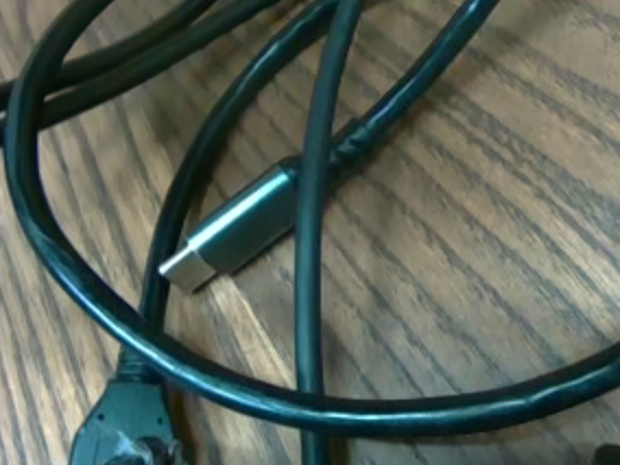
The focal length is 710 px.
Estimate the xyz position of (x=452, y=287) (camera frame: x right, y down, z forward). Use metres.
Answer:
(0.024, 0.009, 0.115)

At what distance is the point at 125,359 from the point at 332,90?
2.28 inches

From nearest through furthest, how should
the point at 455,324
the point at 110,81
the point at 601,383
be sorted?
the point at 601,383 < the point at 455,324 < the point at 110,81

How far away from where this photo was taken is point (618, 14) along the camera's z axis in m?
0.125

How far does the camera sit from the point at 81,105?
0.135 metres

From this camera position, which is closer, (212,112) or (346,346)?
(346,346)

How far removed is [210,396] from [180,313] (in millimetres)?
30

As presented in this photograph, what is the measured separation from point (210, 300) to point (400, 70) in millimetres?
56

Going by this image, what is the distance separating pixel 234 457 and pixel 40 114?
0.065 meters

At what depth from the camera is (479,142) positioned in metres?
0.124

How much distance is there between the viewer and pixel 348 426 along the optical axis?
9.6 cm

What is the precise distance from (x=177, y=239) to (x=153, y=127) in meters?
0.029

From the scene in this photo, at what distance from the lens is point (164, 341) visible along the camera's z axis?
4.28 inches

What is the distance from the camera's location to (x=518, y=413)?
0.295 ft

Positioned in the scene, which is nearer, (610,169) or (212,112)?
(610,169)

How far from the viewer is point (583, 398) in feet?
0.292

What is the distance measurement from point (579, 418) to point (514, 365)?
0.040 feet

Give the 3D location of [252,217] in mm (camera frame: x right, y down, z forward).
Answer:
(-9, -3, 123)

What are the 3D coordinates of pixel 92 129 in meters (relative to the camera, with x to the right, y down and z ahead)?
(-0.046, -0.022, 0.158)

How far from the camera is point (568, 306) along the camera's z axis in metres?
0.107

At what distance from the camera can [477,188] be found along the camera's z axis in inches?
4.76

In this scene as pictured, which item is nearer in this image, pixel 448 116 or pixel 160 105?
pixel 448 116

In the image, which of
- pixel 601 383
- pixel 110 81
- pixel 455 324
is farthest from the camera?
pixel 110 81
